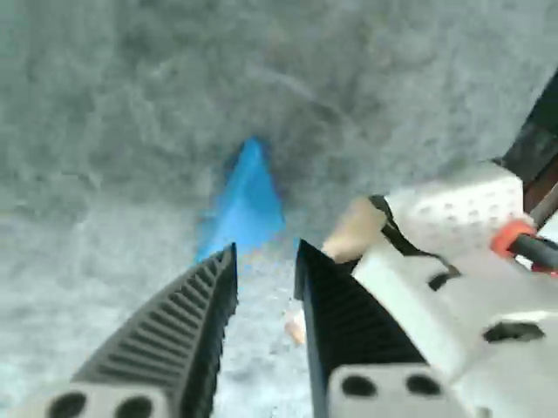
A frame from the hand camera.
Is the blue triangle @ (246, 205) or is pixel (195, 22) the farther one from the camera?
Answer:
the blue triangle @ (246, 205)
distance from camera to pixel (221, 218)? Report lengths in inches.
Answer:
5.1 inches
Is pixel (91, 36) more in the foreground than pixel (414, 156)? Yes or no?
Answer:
yes
